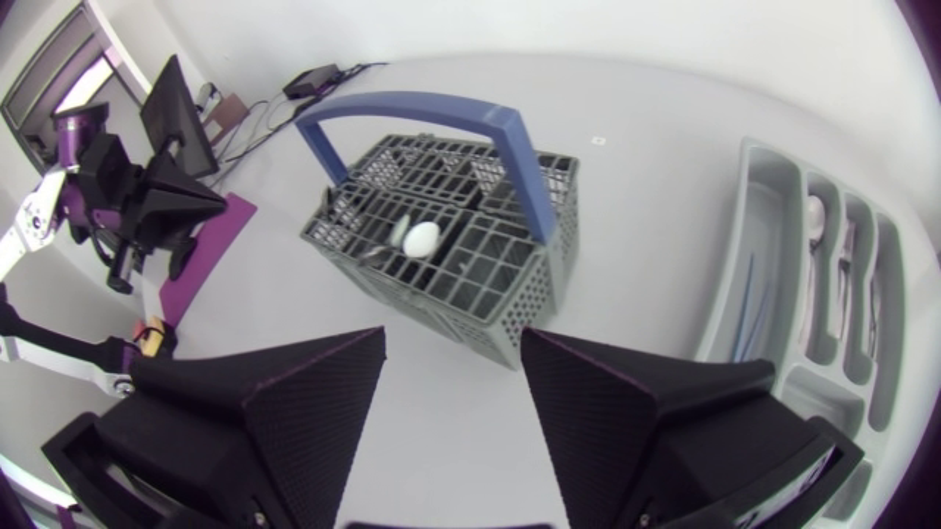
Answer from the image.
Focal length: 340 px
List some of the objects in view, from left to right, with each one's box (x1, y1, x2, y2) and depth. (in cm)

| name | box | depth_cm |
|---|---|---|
| purple mat | [159, 194, 257, 326] | 63.3 |
| black power adapter | [282, 63, 340, 100] | 89.3 |
| gray dishwasher cutlery basket | [297, 93, 578, 369] | 22.4 |
| white spoon | [403, 222, 441, 259] | 21.8 |

